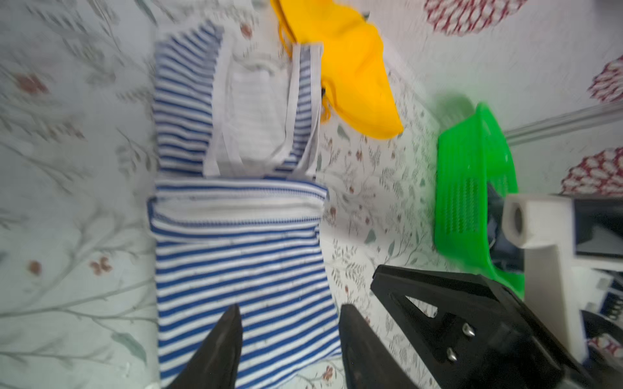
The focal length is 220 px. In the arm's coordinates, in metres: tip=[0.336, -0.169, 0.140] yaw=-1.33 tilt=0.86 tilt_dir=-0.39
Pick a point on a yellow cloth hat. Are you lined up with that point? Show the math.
Yellow cloth hat: pixel (312, 20)
Spot straight below the gripper: (214, 279)
Gap right in the picture ≈ 0.108 m
Gap up in the picture ≈ 0.308 m
Picture right, in the arm's axes = (cos(yaw), sin(yaw)) = (cos(-1.33), sin(-1.33)) = (0.238, -0.971)
Picture up, in the arm's axes = (-sin(yaw), cos(yaw)) = (0.971, 0.238)
Move = gap right × picture right + gap up × picture up = 0.108 × (0.238, -0.971) + 0.308 × (0.971, 0.238) = (0.325, -0.032) m
Target = tip + move = (0.336, -0.169) + (0.325, -0.032) = (0.661, -0.201) m
Distance to move = √(0.325² + (-0.032)²) = 0.327 m
Lined up (within 0.02 m)? 0.327 ≥ 0.02, so no
